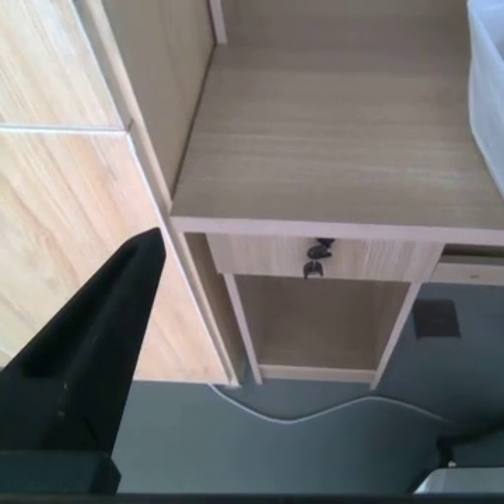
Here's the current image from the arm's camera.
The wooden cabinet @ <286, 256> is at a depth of 58 cm.
